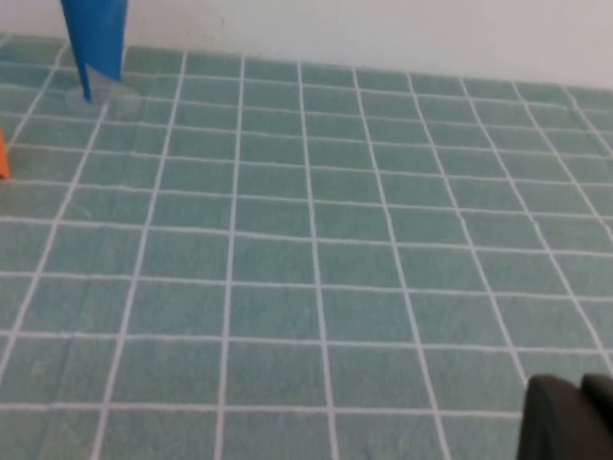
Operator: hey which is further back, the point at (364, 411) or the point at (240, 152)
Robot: the point at (240, 152)
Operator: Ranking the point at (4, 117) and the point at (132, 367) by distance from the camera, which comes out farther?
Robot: the point at (4, 117)
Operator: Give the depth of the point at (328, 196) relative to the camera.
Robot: 44.3 centimetres
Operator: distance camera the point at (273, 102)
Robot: 54.4 centimetres
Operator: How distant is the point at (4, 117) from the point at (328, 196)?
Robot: 24.4 centimetres
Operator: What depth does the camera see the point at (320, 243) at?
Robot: 40.1 centimetres
